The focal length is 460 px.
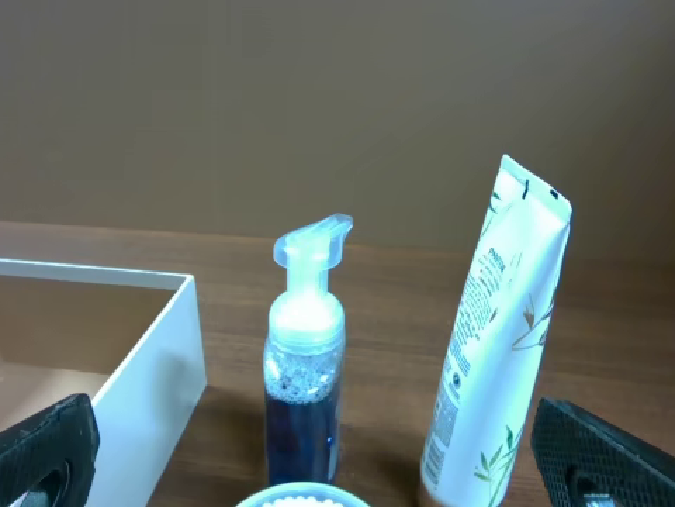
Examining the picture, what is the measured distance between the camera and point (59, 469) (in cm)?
8.0

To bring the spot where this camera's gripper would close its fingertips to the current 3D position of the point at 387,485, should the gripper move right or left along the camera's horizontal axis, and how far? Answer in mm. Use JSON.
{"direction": "right", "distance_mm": 35}

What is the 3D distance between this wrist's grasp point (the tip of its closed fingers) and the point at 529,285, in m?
0.139

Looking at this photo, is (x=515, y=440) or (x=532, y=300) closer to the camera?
(x=532, y=300)

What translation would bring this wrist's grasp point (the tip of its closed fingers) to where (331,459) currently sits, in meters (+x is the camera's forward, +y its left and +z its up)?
(0.183, 0.002, -0.091)

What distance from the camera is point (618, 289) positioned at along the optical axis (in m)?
0.551

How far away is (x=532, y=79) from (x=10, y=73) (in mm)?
652

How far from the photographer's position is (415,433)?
0.338 meters

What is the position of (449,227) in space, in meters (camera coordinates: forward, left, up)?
(0.621, -0.151, 0.035)

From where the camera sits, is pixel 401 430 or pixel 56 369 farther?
pixel 56 369

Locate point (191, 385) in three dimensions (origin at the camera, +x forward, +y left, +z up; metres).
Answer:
(0.339, 0.109, -0.099)

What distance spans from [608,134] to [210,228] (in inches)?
20.84

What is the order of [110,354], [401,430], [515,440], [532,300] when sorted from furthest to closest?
1. [110,354]
2. [401,430]
3. [515,440]
4. [532,300]

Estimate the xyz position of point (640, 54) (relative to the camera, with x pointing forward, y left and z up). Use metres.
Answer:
(0.512, -0.338, 0.223)

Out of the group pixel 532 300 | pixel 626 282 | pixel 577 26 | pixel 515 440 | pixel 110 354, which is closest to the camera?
pixel 532 300

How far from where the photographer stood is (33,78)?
0.576 m

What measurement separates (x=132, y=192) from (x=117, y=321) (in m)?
0.339

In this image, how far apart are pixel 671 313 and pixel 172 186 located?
2.065ft

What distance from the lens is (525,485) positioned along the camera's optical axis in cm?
30.2

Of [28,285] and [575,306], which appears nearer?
[28,285]

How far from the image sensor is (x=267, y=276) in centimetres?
54.4

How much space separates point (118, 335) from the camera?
0.356 m

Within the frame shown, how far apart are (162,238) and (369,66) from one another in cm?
36.0

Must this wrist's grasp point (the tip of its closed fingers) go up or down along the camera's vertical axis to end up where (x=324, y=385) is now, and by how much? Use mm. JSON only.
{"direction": "down", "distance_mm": 35}

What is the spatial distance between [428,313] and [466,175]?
20.4cm

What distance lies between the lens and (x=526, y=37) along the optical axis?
20.20 inches

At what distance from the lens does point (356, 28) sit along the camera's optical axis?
52.3 centimetres
